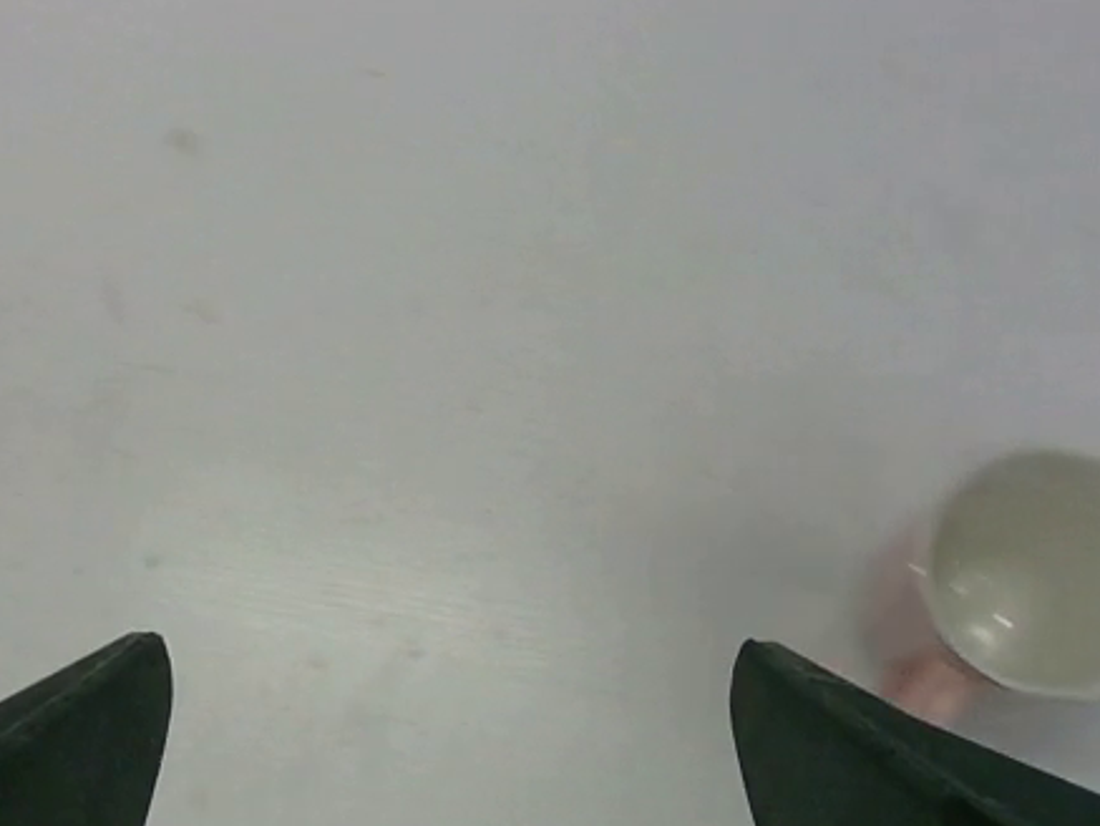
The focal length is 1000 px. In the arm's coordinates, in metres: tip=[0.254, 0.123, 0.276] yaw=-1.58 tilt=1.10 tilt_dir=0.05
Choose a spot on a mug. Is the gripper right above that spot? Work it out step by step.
Mug: at (1043, 585)
Going straight down, the gripper lands at: (545, 724)
Offset right in the image ≈ 0.180 m
Offset up in the image ≈ 0.046 m
Image right, in the arm's axes = (cos(yaw), sin(yaw)) = (cos(-1.58), sin(-1.58)) = (-0.009, -1.000)
Image up, in the arm's axes = (-sin(yaw), cos(yaw)) = (1.000, -0.009)
Move = offset right * image right + offset up * image up = 0.180 * (-0.009, -1.000) + 0.046 * (1.000, -0.009) = (0.044, -0.180) m
New position = tip + move = (0.254, 0.123) + (0.044, -0.180) = (0.298, -0.057) m
Length of the move = sqrt(0.044^2 + (-0.180)^2) = 0.185 m
Lined up (within 0.02 m)? 0.185 >= 0.02, so no
